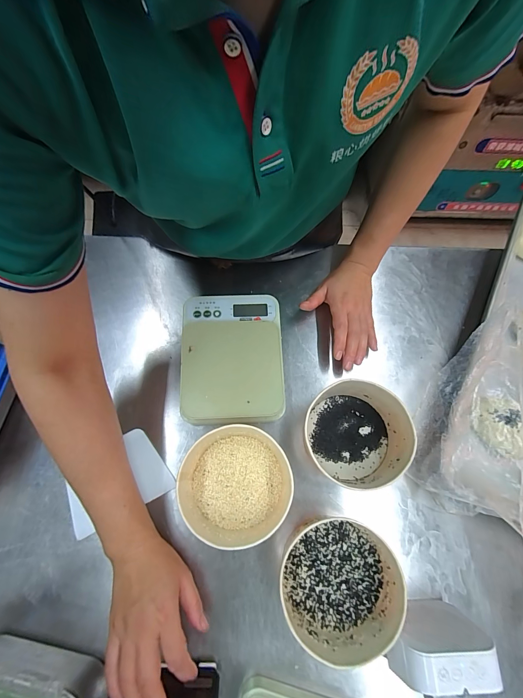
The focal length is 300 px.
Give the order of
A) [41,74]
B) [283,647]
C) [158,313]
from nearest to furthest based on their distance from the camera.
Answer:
[41,74]
[283,647]
[158,313]

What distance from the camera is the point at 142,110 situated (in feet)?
0.62

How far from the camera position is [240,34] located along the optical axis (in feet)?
0.58

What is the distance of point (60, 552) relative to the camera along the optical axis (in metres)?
0.36

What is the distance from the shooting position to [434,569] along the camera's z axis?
1.157 feet

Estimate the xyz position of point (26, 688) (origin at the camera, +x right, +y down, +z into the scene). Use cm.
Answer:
(-20.7, 30.0, 23.6)

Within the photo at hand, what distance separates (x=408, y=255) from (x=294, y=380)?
0.985 ft

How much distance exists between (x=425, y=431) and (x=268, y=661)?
0.33 meters

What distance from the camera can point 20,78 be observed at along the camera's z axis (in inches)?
6.28

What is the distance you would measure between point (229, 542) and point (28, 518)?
27.1cm

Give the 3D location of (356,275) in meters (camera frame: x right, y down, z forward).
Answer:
(0.143, -0.105, 0.454)

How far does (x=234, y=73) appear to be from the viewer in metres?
0.20

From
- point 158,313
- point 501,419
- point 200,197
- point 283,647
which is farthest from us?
point 158,313

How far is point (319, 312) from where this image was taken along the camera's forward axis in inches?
18.94

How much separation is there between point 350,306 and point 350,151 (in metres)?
0.21

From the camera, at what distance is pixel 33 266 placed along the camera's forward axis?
22.5cm

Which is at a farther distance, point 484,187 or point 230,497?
point 484,187

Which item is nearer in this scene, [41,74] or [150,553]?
[41,74]

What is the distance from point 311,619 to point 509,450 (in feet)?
1.04

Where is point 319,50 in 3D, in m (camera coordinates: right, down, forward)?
(0.035, -0.179, 0.195)

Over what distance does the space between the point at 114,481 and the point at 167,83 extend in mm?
338

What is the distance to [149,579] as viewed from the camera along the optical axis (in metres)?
0.29
